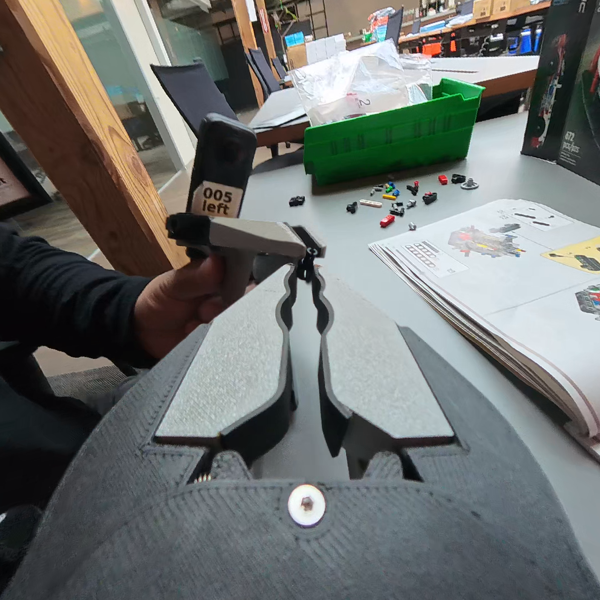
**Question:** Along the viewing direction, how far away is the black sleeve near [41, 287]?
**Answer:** 317 mm

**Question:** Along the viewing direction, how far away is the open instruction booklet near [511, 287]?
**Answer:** 256 mm

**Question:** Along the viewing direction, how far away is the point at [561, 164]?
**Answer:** 421 mm

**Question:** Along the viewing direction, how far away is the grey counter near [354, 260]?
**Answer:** 360 mm

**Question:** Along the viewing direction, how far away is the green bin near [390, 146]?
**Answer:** 513 mm

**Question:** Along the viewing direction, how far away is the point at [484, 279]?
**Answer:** 274 mm

